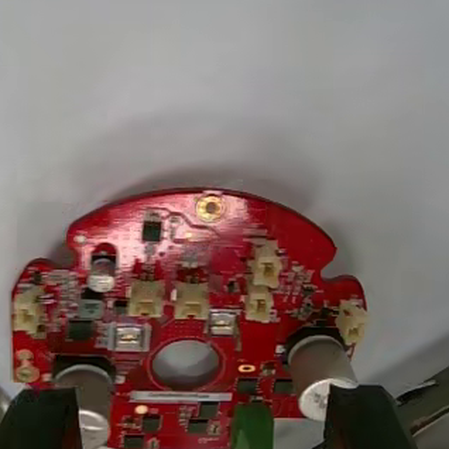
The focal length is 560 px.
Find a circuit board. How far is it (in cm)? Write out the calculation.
Location: (235, 284)
Endpoints: (13, 327), (365, 317)
Apparent span = sqrt((365 - 13)^2 + (327 - 317)^2) = 352 px
True span ≈ 8.8 cm
Depth = focal length * true span / apparent span = 560 * 8.8 / 352 = 14.0 cm
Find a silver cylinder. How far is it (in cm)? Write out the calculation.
Location: (312, 364)
Endpoints: (294, 386), (350, 366)
Apparent span = sqrt((350 - 294)^2 + (386 - 366)^2) = 59 px
True span ≈ 1.5 cm
Depth = focal length * true span / apparent span = 560 * 1.5 / 59 = 14.2 cm
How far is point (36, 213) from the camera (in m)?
0.141
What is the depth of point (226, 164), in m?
0.143
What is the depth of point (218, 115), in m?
0.140
